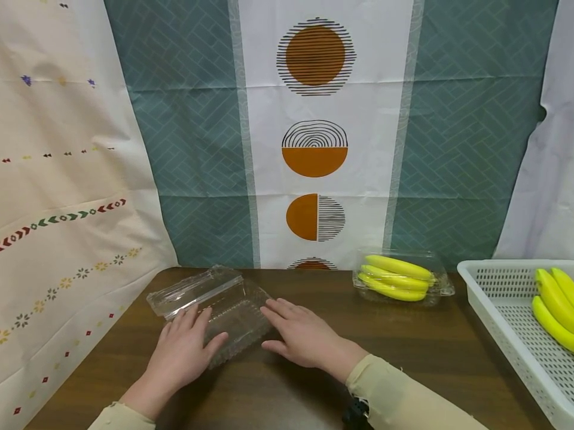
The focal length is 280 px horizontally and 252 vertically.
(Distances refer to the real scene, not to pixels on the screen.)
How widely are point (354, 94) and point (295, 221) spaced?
14.03 inches

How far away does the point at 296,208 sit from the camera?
0.73 meters

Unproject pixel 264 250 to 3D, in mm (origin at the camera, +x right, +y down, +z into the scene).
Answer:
(-61, 111, 786)

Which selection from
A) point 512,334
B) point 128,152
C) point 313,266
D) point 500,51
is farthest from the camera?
point 313,266

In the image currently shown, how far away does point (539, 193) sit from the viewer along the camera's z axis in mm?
650

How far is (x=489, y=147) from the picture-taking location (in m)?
0.59

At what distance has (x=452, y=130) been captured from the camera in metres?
0.60

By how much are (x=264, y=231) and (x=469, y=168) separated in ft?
1.68

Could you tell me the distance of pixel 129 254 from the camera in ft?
2.41

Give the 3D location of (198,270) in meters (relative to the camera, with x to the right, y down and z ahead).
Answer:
(-0.263, 0.182, 0.839)

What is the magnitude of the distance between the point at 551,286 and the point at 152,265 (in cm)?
93.1

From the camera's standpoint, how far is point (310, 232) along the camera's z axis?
744mm

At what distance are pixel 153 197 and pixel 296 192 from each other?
0.36 m

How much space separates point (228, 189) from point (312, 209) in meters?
0.22

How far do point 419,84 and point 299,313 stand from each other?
56.1cm

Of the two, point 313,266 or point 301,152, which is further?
point 313,266

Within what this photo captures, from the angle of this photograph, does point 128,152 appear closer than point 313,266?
Yes

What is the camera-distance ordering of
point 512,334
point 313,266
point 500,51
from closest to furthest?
point 512,334 < point 500,51 < point 313,266

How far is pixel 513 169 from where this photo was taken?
61.0 cm

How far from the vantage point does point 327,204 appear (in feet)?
2.32

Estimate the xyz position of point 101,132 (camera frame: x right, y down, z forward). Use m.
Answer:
(-0.400, -0.198, 0.615)

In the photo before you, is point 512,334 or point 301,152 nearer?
point 512,334

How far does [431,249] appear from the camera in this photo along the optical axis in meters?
0.72
